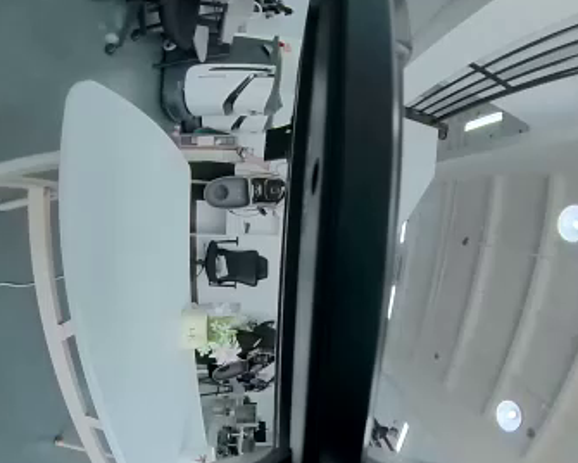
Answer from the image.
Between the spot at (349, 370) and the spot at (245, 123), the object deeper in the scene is the spot at (245, 123).
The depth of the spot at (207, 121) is 2.91m.
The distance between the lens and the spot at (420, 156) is 3.79m.
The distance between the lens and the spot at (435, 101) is 3.42m.
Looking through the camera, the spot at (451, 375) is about 4.85m away.
